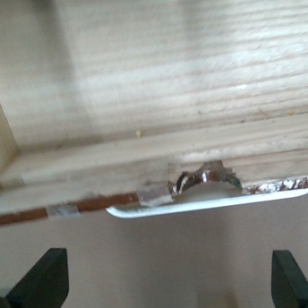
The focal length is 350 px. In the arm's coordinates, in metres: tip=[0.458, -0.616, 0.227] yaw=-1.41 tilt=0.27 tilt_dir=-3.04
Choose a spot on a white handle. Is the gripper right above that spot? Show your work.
White handle: pixel (208, 201)
Where the gripper would land: (176, 201)
Error right in the image ≈ 0.020 m
Error up in the image ≈ -0.018 m
Image right, in the arm's axes = (cos(yaw), sin(yaw)) = (cos(-1.41), sin(-1.41)) = (0.160, -0.987)
Image up, in the arm's axes = (-sin(yaw), cos(yaw)) = (0.987, 0.160)
Move = error right * image right + error up * image up = 0.020 * (0.160, -0.987) + (-0.018) * (0.987, 0.160) = (-0.015, -0.023) m
Target = tip + move = (0.458, -0.616) + (-0.015, -0.023) = (0.443, -0.639) m
Length of the move = sqrt((-0.015)^2 + (-0.023)^2) = 0.027 m
Lined up (within 0.02 m)? 0.027 >= 0.02, so no
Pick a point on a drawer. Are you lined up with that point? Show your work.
Drawer: pixel (198, 35)
Where the gripper would land: (176, 201)
Error right in the image ≈ 0.015 m
Error up in the image ≈ 0.098 m
Image right, in the arm's axes = (cos(yaw), sin(yaw)) = (cos(-1.41), sin(-1.41)) = (0.160, -0.987)
Image up, in the arm's axes = (-sin(yaw), cos(yaw)) = (0.987, 0.160)
Move = error right * image right + error up * image up = 0.015 * (0.160, -0.987) + 0.098 * (0.987, 0.160) = (0.099, 0.001) m
Target = tip + move = (0.458, -0.616) + (0.099, 0.001) = (0.557, -0.615) m
Length of the move = sqrt(0.099^2 + 0.001^2) = 0.099 m
Lined up (within 0.02 m)? 0.099 >= 0.02, so no
